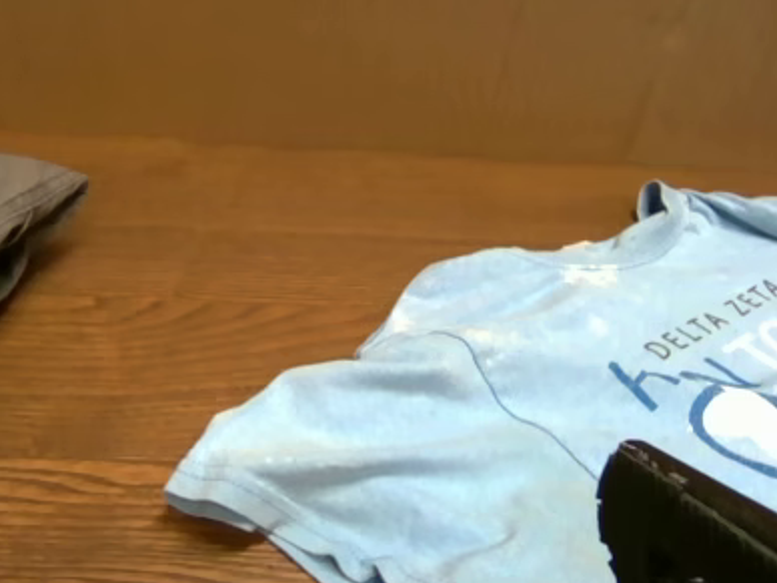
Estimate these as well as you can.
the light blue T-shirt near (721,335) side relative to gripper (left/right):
right
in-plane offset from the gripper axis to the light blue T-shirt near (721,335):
right: 27 centimetres, down: 16 centimetres
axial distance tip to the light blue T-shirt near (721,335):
27 centimetres
